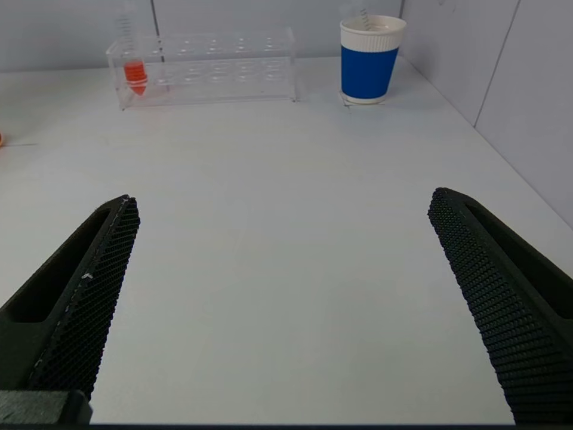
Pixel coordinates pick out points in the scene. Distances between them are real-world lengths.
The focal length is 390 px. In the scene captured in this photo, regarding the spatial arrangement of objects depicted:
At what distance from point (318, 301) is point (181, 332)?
9.4cm

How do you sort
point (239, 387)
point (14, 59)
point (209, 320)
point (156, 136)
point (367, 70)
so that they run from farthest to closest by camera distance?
point (14, 59)
point (367, 70)
point (156, 136)
point (209, 320)
point (239, 387)

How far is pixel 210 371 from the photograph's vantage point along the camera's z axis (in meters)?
0.226

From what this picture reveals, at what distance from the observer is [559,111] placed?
342 millimetres

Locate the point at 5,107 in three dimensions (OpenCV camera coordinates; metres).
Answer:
(-0.397, -0.151, 0.515)

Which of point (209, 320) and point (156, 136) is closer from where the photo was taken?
point (209, 320)

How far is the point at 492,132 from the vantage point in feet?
1.427

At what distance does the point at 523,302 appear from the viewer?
0.275 feet

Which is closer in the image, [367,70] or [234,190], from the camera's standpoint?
[234,190]

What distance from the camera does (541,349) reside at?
7.9cm

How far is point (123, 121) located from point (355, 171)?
0.976 ft

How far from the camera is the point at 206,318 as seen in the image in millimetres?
255

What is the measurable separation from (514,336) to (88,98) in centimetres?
59.4

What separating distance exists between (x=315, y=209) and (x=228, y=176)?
0.098 meters

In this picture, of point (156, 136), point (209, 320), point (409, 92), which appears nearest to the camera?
point (209, 320)

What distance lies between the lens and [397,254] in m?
0.305

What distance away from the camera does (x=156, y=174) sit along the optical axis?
388mm

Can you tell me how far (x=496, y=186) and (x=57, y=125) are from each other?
50.5 cm

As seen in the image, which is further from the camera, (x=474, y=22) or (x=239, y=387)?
(x=474, y=22)

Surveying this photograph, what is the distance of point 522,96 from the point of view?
386mm

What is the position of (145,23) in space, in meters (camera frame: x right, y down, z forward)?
(-0.230, -0.311, 0.615)

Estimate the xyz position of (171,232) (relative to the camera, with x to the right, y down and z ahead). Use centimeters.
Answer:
(-9.8, 1.5, 32.0)

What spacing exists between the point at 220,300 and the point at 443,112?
38.2 cm
